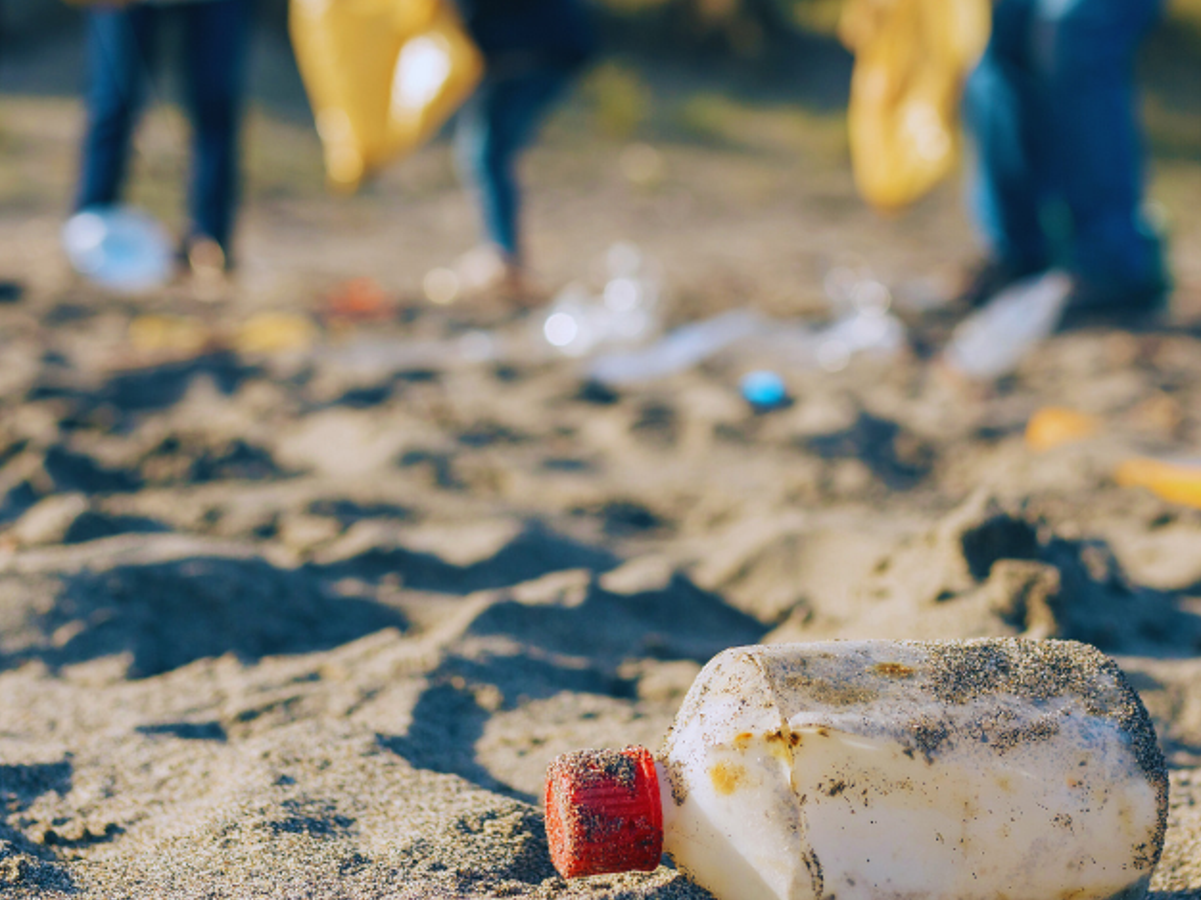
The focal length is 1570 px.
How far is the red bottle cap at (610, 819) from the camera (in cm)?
109.9
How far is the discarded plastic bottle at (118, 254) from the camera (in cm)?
382.0
